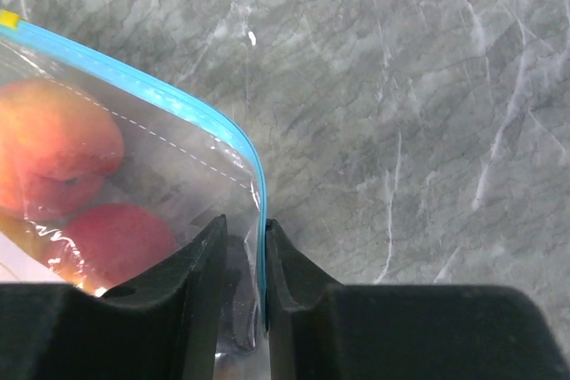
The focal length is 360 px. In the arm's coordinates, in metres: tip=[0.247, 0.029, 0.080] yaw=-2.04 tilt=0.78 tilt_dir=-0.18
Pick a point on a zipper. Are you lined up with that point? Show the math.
Zipper: pixel (152, 90)
Going straight down, the gripper lands at: (280, 195)
Gap right in the picture ≈ -0.067 m
Gap up in the picture ≈ 0.061 m
Picture right, in the arm's axes = (cos(yaw), sin(yaw)) = (cos(-2.04), sin(-2.04)) = (-0.452, -0.892)
Picture up, in the arm's axes = (-sin(yaw), cos(yaw)) = (0.892, -0.452)
Move = gap right × picture right + gap up × picture up = -0.067 × (-0.452, -0.892) + 0.061 × (0.892, -0.452) = (0.085, 0.032) m
Goal = tip + move = (0.247, 0.029) + (0.085, 0.032) = (0.332, 0.061) m
Length of the move = √(0.085² + 0.032²) = 0.091 m
Lined up (within 0.02 m)? 0.091 ≥ 0.02, so no
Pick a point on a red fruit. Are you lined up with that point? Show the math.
Red fruit: pixel (116, 239)
Going straight down, the gripper lands at: (280, 195)
Gap right in the picture ≈ -0.071 m
Gap up in the picture ≈ -0.016 m
Picture right, in the arm's axes = (cos(yaw), sin(yaw)) = (cos(-2.04), sin(-2.04)) = (-0.452, -0.892)
Picture up, in the arm's axes = (-sin(yaw), cos(yaw)) = (0.892, -0.452)
Move = gap right × picture right + gap up × picture up = -0.071 × (-0.452, -0.892) + (-0.016) × (0.892, -0.452) = (0.018, 0.071) m
Goal = tip + move = (0.247, 0.029) + (0.018, 0.071) = (0.265, 0.100) m
Length of the move = √(0.018² + 0.071²) = 0.073 m
Lined up (within 0.02 m)? 0.073 ≥ 0.02, so no
